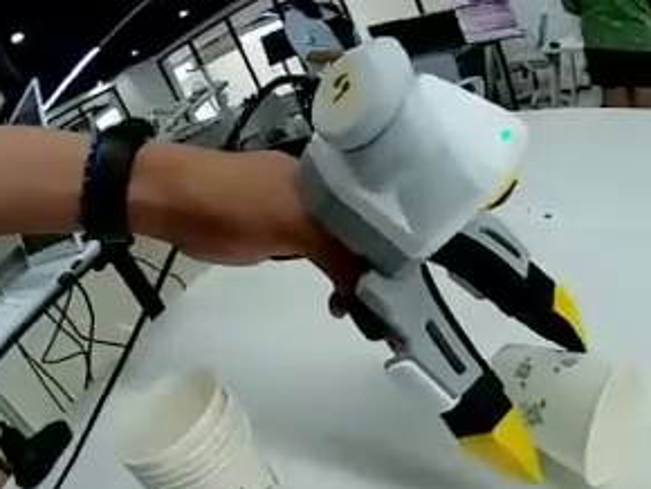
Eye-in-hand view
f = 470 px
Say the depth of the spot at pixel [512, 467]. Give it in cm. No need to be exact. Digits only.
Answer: 20
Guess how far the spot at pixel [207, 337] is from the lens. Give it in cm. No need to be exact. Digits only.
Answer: 55
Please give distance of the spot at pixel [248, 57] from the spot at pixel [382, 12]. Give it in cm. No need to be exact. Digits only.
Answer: 173
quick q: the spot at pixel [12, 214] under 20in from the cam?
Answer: yes
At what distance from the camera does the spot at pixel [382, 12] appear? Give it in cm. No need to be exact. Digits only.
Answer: 455
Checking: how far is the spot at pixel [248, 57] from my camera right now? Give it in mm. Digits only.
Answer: 5433
